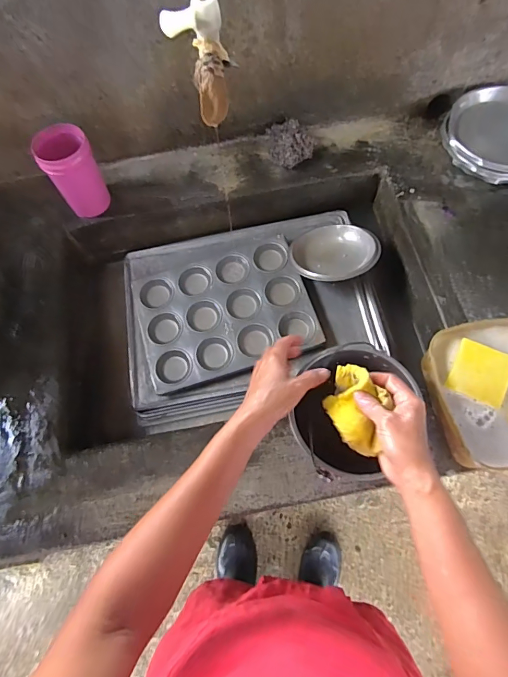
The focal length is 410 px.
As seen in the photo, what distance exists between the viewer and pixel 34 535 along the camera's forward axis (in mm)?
569

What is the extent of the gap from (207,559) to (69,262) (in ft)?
2.962

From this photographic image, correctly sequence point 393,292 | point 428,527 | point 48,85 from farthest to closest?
point 393,292, point 48,85, point 428,527

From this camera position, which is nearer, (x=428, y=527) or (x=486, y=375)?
(x=428, y=527)

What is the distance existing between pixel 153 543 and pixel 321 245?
598mm

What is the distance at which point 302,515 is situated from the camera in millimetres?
1195

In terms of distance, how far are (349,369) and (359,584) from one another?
949 mm

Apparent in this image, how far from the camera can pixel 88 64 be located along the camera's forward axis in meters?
0.641

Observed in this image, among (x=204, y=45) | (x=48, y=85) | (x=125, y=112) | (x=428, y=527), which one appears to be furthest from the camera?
(x=125, y=112)

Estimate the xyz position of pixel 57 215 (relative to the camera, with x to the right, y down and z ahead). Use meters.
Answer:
(-0.365, -0.228, 0.761)

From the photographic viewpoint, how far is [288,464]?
59.4 cm

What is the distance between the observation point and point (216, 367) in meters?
0.730

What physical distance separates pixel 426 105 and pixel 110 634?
3.198 ft

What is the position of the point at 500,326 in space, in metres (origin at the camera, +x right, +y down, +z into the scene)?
(0.359, -0.017, 0.595)

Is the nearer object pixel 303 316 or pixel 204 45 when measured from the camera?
pixel 204 45

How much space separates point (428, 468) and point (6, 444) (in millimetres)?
594

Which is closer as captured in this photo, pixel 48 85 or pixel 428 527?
pixel 428 527

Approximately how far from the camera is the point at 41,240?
74.3 cm

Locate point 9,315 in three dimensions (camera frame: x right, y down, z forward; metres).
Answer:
(-0.416, -0.039, 0.696)

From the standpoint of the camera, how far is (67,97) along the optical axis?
0.681 metres

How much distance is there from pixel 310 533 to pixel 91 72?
1.191m

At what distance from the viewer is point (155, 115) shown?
29.42 inches

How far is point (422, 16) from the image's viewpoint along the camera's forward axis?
2.173 ft
